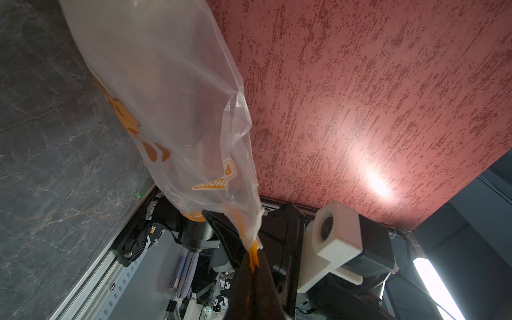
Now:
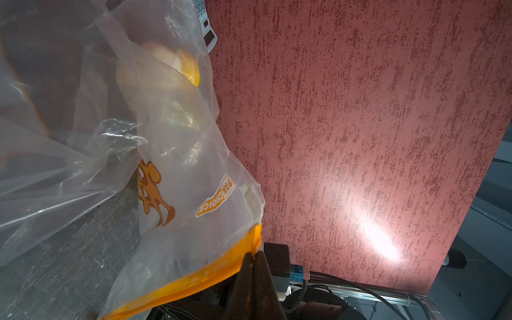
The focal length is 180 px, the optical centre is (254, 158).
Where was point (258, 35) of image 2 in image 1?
out of view
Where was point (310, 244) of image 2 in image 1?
[312, 175]
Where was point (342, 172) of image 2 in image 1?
[377, 92]
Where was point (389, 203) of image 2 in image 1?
[417, 140]
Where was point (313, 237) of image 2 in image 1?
[318, 168]
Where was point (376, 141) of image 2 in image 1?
[440, 51]
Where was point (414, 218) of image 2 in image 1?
[437, 158]
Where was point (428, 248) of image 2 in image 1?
[435, 191]
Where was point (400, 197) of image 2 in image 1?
[434, 133]
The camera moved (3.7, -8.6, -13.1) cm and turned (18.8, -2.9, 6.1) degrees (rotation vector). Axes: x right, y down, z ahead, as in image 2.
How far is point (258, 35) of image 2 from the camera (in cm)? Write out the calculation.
Same point in image 1: out of view, so can't triangulate
Depth by eye: about 55.2 cm
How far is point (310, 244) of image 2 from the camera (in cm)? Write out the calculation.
Same point in image 1: (312, 175)
Lens distortion: small, but non-square pixels can throw off triangulation
Depth by eye: about 74.8 cm
